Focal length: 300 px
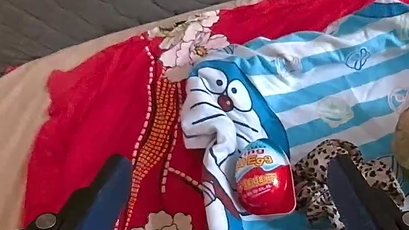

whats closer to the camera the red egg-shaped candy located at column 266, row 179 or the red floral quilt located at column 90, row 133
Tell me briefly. Going with the red egg-shaped candy.
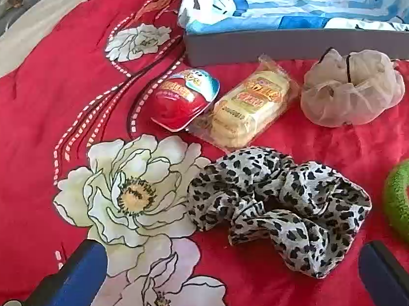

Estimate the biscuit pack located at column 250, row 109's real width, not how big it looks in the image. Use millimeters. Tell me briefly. roughly 44 mm
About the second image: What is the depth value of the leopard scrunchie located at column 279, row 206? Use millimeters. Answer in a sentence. It's about 180 mm away.
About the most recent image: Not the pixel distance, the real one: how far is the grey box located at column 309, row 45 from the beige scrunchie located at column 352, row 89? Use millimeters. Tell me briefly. Approximately 102 mm.
